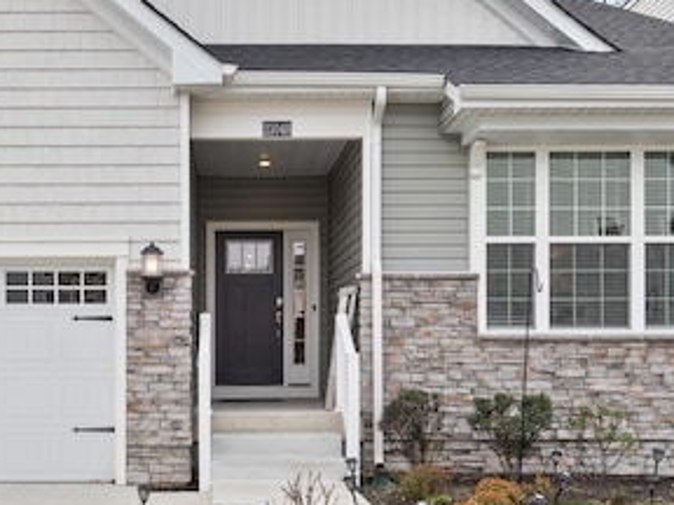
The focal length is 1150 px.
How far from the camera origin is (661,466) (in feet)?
36.0

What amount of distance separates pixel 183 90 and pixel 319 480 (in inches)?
139

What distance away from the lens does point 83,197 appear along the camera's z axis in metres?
9.96

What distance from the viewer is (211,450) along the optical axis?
10583 mm

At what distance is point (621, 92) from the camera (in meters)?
10.3

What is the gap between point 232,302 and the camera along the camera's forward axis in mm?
14086

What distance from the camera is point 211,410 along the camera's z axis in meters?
11.1

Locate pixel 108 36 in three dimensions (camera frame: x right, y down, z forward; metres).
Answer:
(-2.01, -1.91, 9.91)

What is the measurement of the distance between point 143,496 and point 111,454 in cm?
216

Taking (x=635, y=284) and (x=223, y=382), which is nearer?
(x=635, y=284)

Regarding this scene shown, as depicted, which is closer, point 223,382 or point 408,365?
point 408,365

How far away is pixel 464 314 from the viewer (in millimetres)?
10814

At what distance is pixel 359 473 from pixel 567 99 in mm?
3757

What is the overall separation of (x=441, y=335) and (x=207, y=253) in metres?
4.21

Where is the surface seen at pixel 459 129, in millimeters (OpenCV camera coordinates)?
(1118, -1133, 10694)

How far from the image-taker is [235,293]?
14.1 meters

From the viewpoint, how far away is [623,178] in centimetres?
1102

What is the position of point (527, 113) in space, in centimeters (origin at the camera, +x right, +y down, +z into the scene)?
(167, -123, 1033)

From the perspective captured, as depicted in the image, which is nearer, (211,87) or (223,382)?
(211,87)

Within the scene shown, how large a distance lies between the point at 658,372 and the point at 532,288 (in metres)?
1.38

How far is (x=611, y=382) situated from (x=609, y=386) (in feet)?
0.16
